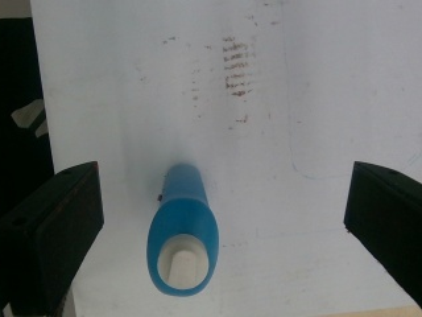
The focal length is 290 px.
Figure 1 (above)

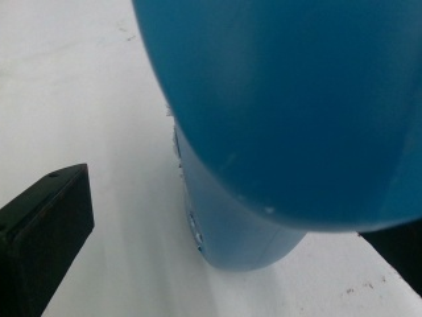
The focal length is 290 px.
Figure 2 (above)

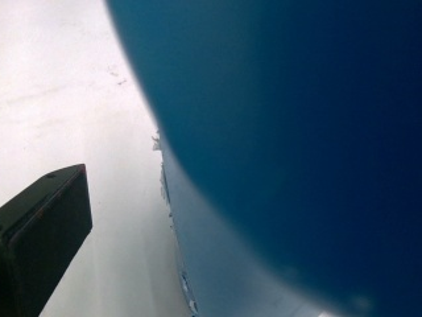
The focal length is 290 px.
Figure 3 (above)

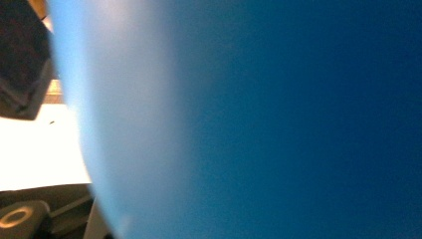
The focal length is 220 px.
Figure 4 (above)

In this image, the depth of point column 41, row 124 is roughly 96 centimetres.
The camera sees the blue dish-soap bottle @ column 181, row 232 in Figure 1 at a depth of 19 centimetres.
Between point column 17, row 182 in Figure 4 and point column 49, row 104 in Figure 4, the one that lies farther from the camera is point column 49, row 104 in Figure 4.
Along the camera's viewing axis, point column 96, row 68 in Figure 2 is 23 centimetres out.
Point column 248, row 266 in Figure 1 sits 39 centimetres from the camera.
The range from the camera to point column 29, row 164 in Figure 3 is 19 centimetres.
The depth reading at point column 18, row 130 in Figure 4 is 94 centimetres.
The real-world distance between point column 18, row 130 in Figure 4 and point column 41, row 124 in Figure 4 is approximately 9 centimetres.
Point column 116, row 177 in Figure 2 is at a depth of 19 centimetres.
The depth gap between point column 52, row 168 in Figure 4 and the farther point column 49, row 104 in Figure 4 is 21 centimetres.
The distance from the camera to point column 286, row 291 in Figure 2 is 16 centimetres.
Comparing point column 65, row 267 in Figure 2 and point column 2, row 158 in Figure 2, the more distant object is point column 2, row 158 in Figure 2.
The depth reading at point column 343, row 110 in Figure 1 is 38 centimetres.
